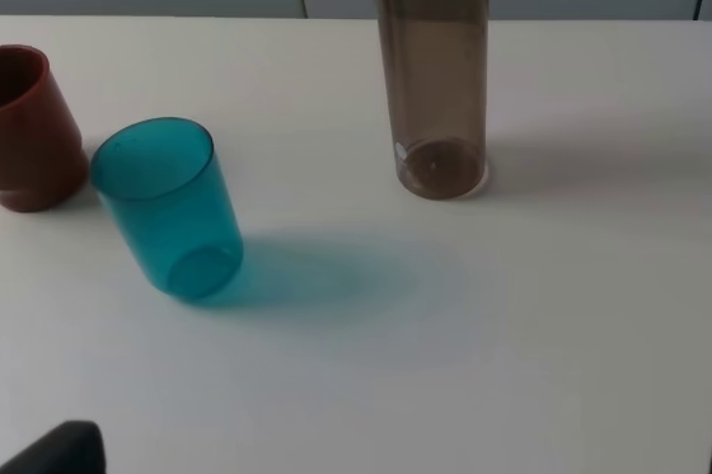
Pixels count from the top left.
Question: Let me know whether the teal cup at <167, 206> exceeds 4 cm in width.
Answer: Yes.

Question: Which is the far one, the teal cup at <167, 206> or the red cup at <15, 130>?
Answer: red cup

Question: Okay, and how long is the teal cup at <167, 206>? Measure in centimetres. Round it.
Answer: 11

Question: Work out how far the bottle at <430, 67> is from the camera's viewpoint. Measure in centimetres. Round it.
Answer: 43

